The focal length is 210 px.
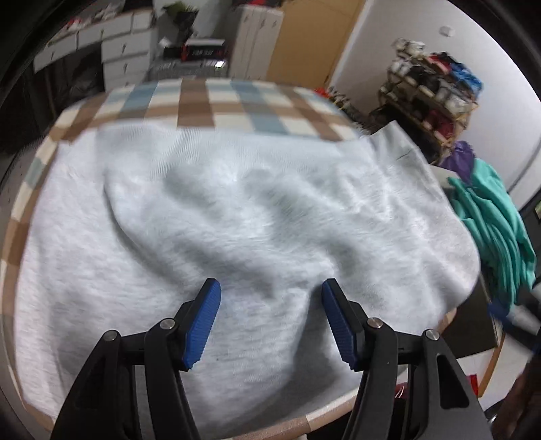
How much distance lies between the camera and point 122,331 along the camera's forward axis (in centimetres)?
8.4

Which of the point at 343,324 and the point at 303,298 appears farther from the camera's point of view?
the point at 303,298

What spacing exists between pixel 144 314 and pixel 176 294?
2.3 centimetres

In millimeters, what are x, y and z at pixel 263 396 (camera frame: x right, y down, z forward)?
(-3, 87, 83)

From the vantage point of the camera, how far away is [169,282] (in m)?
0.110

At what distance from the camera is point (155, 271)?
4.41 inches

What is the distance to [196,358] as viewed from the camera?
0.068 metres

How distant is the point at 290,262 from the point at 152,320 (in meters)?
0.088

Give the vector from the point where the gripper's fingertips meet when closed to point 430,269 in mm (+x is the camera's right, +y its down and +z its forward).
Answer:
(146, 3, 17)

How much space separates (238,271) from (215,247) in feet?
0.063

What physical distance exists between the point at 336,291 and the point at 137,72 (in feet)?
4.613

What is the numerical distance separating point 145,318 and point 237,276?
0.060 m

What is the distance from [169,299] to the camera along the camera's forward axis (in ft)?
0.342

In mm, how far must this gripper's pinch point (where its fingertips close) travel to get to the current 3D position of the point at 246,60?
1291

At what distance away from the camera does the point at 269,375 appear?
0.294ft

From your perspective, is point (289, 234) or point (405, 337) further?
point (289, 234)

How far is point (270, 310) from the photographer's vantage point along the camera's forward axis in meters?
0.109

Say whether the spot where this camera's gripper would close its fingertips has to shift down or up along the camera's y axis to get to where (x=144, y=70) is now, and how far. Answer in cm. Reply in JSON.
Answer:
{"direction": "up", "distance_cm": 94.7}

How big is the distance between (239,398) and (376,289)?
0.358 feet

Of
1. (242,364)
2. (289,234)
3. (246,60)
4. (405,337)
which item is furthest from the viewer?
(246,60)

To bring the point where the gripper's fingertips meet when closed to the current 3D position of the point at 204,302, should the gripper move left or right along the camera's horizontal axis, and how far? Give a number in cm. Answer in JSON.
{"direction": "left", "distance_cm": 2.9}

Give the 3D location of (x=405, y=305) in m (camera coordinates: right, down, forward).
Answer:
(0.101, 0.058, 0.126)

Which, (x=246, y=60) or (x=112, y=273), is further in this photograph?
(x=246, y=60)

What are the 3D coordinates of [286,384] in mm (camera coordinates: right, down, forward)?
(9, 82, 88)

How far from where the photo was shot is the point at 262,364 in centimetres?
9.2

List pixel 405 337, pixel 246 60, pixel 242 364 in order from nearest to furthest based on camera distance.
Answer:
pixel 405 337 → pixel 242 364 → pixel 246 60

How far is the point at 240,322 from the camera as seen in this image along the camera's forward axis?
10.4 cm
